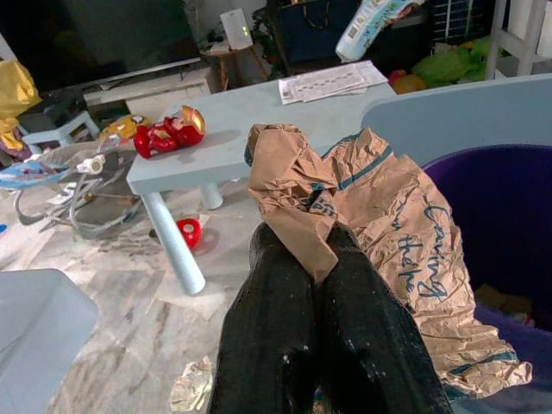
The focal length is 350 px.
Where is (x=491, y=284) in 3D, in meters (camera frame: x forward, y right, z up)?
(0.561, 0.344, -0.124)

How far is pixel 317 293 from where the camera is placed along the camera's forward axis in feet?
0.218

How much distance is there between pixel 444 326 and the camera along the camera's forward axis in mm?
99

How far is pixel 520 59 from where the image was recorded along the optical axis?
122.9 cm

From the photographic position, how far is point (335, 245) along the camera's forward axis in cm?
7.3

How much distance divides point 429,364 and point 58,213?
6.433 feet

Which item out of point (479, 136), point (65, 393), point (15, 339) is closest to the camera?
point (15, 339)

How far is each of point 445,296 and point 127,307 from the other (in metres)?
1.250

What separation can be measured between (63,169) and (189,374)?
115.7 centimetres

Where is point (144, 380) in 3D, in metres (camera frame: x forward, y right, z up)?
(0.969, -0.371, -0.483)

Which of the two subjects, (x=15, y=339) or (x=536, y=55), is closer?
(x=15, y=339)

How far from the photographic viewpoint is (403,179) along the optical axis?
121 millimetres

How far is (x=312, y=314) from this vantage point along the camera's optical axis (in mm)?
62

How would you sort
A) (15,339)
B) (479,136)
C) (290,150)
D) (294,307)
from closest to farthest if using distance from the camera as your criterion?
(294,307) → (290,150) → (15,339) → (479,136)

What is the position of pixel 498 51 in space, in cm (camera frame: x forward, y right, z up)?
(139.4, 88.4, 62.6)

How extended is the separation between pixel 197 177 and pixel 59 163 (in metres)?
1.101

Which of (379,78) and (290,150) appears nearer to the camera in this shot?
(290,150)

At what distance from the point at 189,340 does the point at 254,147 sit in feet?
3.465

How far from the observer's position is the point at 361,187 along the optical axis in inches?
4.62

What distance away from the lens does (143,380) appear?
0.970 meters

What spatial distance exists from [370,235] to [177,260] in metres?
1.014

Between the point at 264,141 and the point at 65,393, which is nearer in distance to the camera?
the point at 264,141

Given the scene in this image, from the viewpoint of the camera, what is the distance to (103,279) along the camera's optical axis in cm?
130.3
